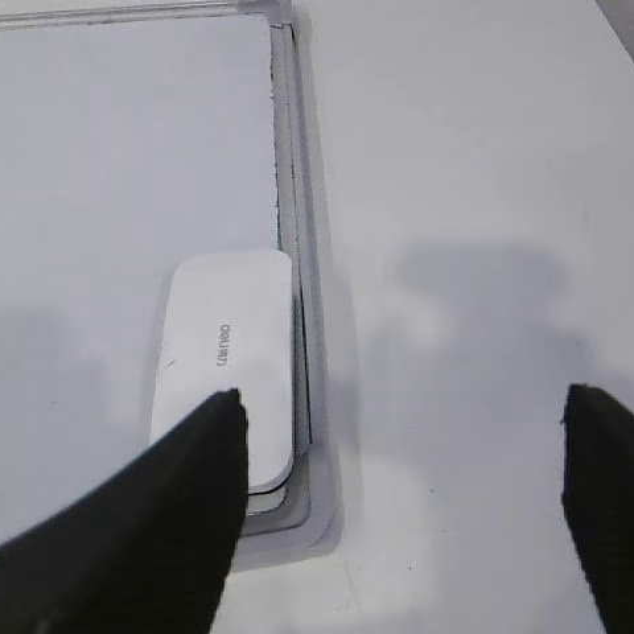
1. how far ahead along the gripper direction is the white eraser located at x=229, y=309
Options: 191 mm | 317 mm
191 mm
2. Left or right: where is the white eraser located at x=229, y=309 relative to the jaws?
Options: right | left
left
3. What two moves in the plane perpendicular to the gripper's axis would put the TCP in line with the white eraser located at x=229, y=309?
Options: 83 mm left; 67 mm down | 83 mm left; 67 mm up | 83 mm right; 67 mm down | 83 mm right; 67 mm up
83 mm left; 67 mm down
